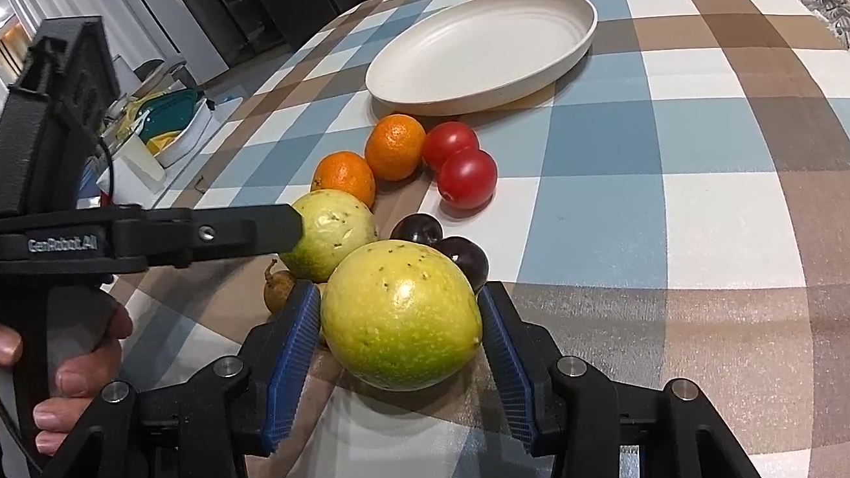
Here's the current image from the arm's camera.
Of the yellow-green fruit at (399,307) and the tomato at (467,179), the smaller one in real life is the tomato.
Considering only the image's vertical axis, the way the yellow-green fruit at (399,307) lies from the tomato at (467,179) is down.
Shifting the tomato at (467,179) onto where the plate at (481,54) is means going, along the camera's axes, 3.8 cm to the right, 11.2 cm up and 13.0 cm forward.
